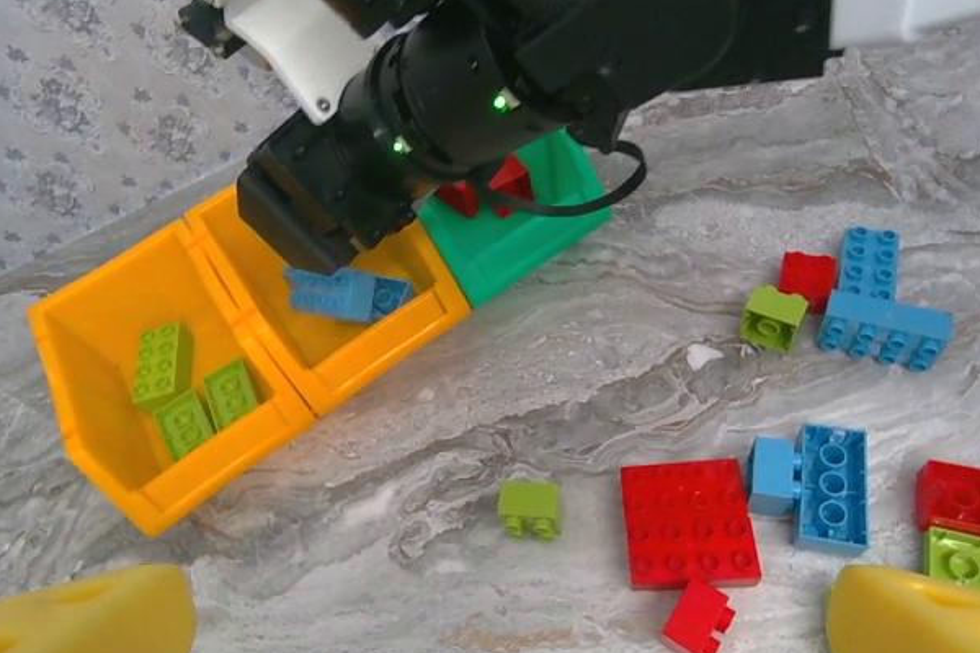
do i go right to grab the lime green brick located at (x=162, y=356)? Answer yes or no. no
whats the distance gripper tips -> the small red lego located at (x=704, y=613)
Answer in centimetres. 24.1 centimetres
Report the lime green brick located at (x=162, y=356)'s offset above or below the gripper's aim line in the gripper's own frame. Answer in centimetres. down by 12.3 centimetres
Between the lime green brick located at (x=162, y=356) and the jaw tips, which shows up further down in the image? the jaw tips
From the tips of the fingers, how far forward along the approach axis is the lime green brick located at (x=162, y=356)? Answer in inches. 13.6 inches
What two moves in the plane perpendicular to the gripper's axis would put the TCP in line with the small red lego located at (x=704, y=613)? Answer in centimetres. right by 9.3 centimetres; down by 16.3 centimetres
